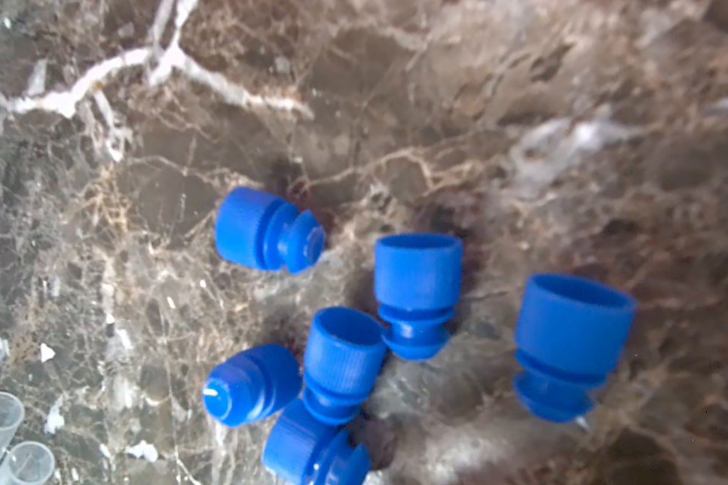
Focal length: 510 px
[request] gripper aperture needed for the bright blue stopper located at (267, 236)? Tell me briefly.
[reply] I'd estimate 15mm.
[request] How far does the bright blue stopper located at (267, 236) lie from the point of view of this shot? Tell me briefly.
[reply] Close to 104mm.
